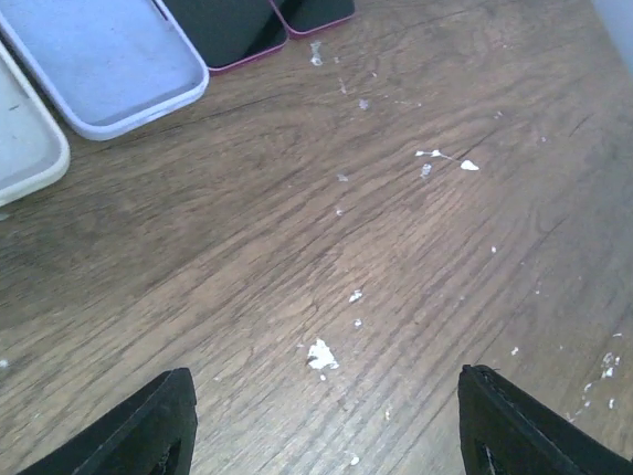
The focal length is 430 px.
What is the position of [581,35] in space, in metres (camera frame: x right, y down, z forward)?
(0.327, -0.249, 0.522)

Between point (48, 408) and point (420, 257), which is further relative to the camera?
point (420, 257)

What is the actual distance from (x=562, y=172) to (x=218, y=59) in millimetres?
348

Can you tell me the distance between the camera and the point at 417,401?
0.265 metres

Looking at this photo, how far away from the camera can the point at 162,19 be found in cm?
23.4

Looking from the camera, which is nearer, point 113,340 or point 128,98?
point 113,340

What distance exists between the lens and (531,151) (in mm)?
401

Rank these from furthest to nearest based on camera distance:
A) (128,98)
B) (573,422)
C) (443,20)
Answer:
(443,20)
(573,422)
(128,98)

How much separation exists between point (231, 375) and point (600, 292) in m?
0.365

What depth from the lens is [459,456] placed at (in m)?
0.271

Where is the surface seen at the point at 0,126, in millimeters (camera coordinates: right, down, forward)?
(-134, -47, 183)

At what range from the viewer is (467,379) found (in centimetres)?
8.9

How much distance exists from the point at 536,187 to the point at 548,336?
5.27 inches

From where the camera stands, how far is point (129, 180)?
0.692 ft

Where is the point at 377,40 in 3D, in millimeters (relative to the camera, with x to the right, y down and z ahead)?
(46, -151, 328)

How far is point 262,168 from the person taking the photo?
0.820 ft

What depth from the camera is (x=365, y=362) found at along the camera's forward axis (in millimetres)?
253

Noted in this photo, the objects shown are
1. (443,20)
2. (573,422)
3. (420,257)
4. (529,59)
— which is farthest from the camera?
(529,59)

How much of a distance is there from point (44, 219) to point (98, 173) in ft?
0.103

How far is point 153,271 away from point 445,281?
0.194m

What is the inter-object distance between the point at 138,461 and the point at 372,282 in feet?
0.690

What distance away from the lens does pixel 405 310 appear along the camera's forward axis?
0.278 meters

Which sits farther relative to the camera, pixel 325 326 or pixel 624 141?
pixel 624 141
